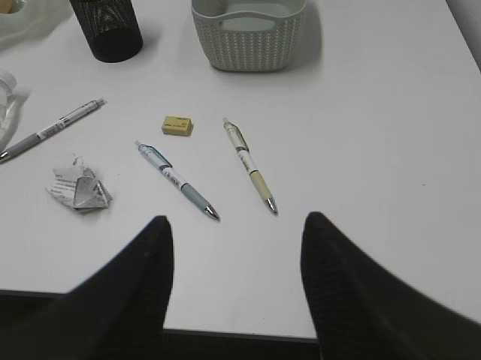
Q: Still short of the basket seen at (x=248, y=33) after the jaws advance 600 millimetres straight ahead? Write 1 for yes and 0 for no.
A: 0
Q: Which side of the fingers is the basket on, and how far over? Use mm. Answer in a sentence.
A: The lateral shift required before the jaws line up with the basket is 19 millimetres to the right.
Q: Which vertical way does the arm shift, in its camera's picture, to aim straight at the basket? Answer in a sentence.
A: To aim directly at the basket, the end effector must shift, in its own camera frame, up.
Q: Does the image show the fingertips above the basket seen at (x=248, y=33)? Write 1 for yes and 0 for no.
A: 0.
